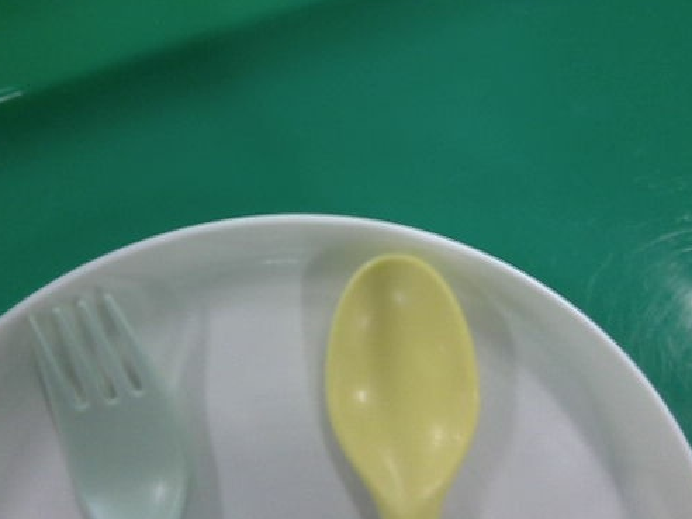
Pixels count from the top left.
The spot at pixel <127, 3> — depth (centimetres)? 14.7
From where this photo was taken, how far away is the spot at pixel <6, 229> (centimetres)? 15.9
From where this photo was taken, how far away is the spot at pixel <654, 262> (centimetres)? 16.5
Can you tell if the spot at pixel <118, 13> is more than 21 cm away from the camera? nope
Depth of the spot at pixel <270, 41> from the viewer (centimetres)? 15.6
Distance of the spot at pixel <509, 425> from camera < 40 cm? yep
